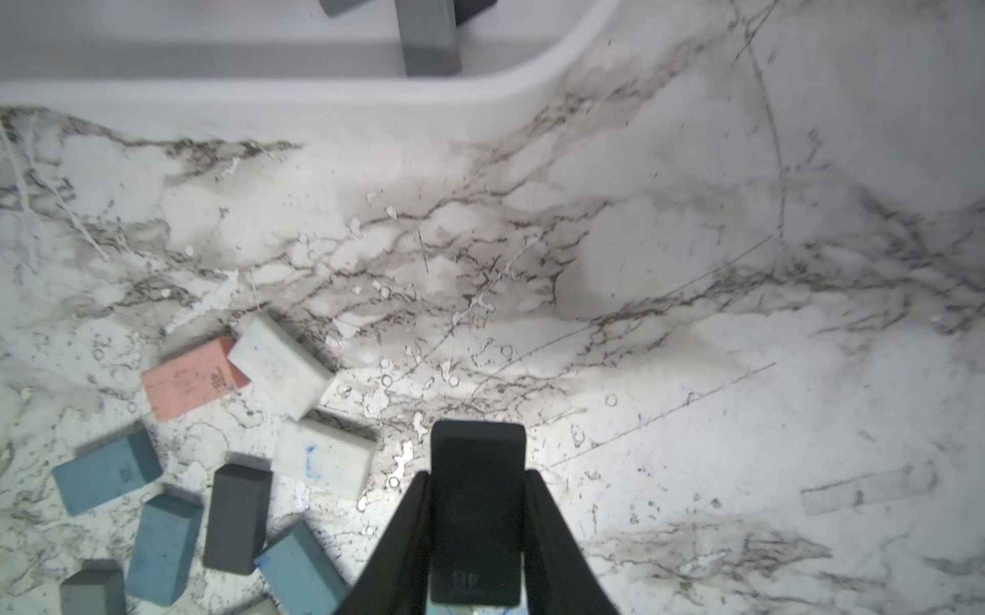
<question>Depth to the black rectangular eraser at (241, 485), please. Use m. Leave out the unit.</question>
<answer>0.166</answer>
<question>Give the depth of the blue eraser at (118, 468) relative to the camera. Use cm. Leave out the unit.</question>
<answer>17.0</answer>
